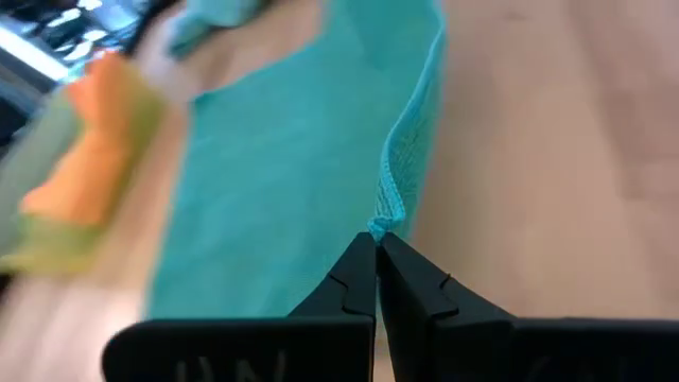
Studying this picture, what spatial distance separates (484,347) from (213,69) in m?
0.458

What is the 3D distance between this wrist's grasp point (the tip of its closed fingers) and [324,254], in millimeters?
109

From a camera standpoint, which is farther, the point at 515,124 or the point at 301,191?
the point at 301,191

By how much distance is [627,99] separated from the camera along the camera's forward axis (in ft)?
0.566

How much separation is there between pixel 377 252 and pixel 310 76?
0.836 feet

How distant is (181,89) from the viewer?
1.460 ft

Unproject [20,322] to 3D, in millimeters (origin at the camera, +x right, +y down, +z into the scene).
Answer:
(-342, 135, 362)

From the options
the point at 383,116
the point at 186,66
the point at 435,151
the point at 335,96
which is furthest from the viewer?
the point at 186,66

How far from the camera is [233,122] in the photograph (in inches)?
13.38

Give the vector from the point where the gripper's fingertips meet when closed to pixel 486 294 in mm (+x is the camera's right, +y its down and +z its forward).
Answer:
(58, 28, 53)

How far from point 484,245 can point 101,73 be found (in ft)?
1.394

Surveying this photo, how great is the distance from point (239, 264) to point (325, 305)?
0.652 ft

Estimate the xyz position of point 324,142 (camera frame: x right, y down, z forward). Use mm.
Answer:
(-14, -40, 263)

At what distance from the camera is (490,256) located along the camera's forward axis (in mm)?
169

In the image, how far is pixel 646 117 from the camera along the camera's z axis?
16.4 centimetres

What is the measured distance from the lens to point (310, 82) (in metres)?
0.309

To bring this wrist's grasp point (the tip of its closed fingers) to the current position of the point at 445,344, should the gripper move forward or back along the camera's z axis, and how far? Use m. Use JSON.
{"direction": "back", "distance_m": 0.057}

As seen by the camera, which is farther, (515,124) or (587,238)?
(515,124)

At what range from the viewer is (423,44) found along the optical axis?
0.258m

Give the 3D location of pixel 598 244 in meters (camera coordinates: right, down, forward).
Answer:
(0.113, 0.022, 0.150)

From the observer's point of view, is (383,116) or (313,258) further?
(383,116)

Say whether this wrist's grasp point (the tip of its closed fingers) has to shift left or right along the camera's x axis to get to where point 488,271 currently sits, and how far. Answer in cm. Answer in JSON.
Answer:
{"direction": "right", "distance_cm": 6.1}

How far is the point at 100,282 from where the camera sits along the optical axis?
325 millimetres

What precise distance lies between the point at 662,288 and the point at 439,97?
0.152 metres

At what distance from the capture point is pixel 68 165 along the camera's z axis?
369 mm

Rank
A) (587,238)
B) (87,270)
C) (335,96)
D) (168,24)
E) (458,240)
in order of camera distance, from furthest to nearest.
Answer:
(168,24)
(87,270)
(335,96)
(458,240)
(587,238)

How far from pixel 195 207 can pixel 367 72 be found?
189mm
